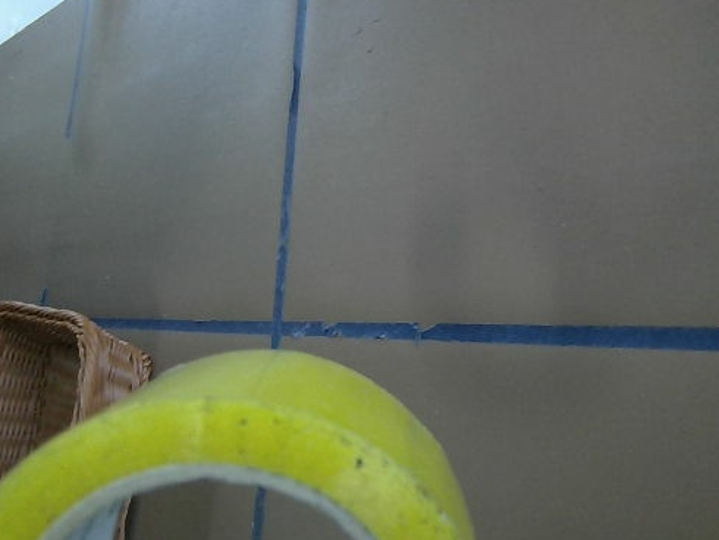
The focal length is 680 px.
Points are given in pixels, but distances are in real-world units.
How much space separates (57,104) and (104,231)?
238mm

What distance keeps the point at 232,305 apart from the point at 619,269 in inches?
11.75

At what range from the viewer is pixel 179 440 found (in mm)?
104

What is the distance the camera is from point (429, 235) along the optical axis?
1.293ft

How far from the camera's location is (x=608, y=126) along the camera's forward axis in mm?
325

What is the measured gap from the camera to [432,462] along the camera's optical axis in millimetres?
119

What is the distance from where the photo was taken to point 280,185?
0.498m

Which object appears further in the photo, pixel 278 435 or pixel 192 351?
pixel 192 351

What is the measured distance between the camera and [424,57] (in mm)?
416

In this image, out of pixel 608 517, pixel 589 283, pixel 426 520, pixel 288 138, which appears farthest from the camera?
pixel 288 138

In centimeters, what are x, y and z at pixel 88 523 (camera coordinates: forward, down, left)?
(11.6, 4.2, 4.4)

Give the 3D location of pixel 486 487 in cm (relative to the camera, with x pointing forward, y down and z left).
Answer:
(34.5, 11.0, -6.4)

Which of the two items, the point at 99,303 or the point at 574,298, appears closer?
the point at 574,298

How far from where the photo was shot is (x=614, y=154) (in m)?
0.320

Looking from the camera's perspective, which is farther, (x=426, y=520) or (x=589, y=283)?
(x=589, y=283)

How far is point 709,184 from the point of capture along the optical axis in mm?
287

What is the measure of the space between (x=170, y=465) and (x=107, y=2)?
30.73 inches

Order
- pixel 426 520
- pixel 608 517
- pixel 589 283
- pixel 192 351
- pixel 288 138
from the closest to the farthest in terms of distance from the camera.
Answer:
pixel 426 520 → pixel 608 517 → pixel 589 283 → pixel 288 138 → pixel 192 351

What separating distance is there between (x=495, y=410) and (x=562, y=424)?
3.8 centimetres

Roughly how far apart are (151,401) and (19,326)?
63.7 centimetres

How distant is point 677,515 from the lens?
28.0 cm

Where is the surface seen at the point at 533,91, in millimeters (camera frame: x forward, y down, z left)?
(357, -96, -94)

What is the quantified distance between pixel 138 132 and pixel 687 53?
51.6 cm
